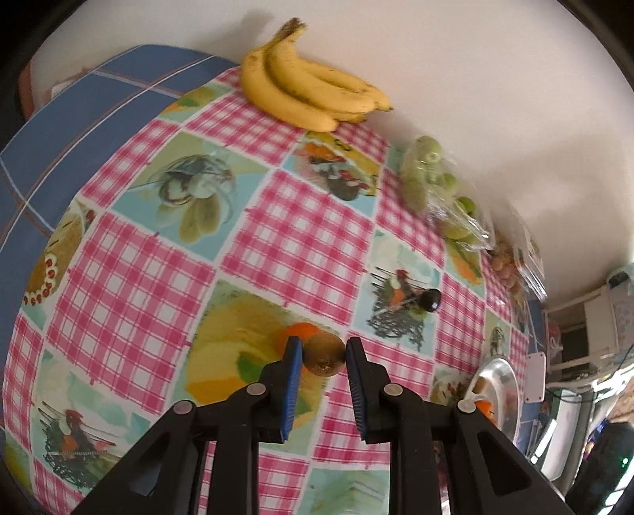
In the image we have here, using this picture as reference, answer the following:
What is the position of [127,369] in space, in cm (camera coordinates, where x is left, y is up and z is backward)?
(14.1, -6.6, -12.6)

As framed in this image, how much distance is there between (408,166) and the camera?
0.930ft

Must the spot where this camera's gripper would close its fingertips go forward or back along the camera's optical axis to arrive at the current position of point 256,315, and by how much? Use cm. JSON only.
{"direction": "forward", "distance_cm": 5.5}

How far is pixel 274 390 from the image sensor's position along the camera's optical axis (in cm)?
7.5

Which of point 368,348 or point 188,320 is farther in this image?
point 368,348

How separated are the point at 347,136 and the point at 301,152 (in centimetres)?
10.2

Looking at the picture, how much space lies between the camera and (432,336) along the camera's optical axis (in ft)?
0.87

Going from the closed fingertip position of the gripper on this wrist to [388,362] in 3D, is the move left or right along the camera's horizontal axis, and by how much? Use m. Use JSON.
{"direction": "right", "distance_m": 0.068}

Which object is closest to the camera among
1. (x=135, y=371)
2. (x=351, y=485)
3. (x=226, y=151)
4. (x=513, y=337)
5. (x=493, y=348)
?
(x=135, y=371)

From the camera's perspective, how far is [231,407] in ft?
0.21

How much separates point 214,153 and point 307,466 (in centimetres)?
30.7

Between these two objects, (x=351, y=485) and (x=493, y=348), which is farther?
(x=493, y=348)

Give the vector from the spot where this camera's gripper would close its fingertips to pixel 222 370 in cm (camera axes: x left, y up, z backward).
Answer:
(7.3, -3.3, -3.1)

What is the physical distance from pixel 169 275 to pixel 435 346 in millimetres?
286

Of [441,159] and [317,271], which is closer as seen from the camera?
[317,271]

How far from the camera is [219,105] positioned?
232 millimetres

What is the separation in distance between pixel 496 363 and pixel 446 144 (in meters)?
0.37

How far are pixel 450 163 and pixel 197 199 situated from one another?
0.38 m

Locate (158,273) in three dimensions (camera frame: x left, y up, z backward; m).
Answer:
(0.126, 0.004, -0.158)

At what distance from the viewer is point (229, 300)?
0.18 metres

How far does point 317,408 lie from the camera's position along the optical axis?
18.3 cm

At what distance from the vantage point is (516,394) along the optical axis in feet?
0.94

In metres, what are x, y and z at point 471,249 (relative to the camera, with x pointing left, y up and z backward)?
(-0.235, 0.046, -0.326)

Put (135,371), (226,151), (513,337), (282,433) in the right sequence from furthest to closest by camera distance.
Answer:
(513,337), (226,151), (135,371), (282,433)

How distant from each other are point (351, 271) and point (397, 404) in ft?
0.59

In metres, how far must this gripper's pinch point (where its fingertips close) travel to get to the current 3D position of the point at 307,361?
0.01

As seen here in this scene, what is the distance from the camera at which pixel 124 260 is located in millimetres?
147
